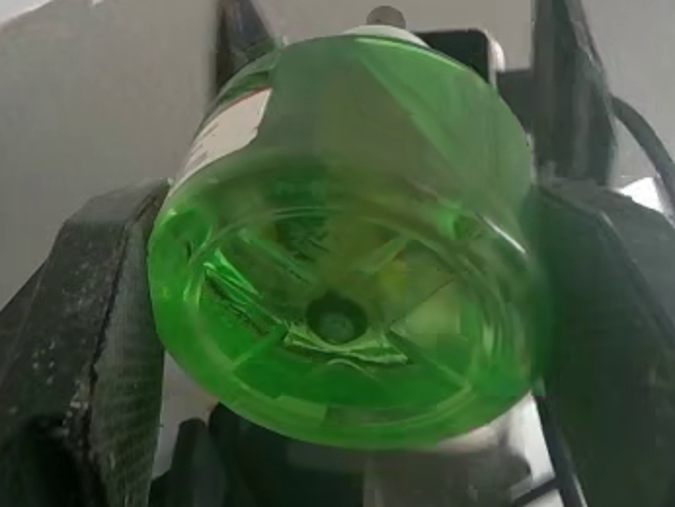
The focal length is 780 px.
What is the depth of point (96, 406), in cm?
6.3
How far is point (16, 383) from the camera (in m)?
0.063
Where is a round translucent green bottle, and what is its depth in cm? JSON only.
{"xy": [348, 281], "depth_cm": 8.1}
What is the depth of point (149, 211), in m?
0.089
